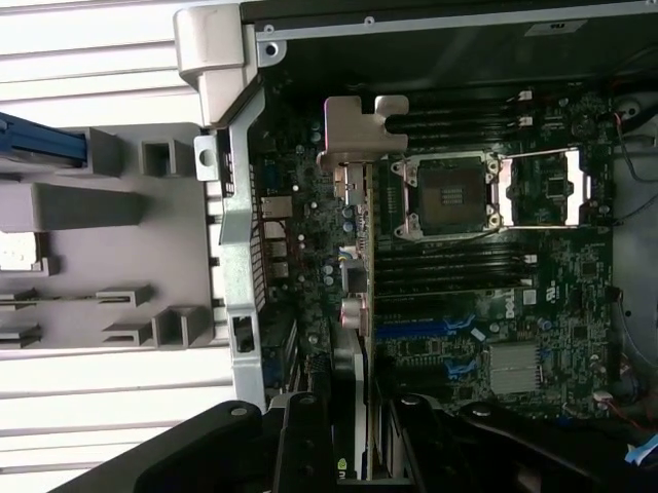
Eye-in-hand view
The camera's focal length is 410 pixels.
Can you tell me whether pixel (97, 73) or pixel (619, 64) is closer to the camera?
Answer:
pixel (619, 64)
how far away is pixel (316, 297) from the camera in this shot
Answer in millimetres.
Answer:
365
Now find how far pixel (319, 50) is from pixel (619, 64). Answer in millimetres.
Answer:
239
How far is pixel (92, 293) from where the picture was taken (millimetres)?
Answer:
380
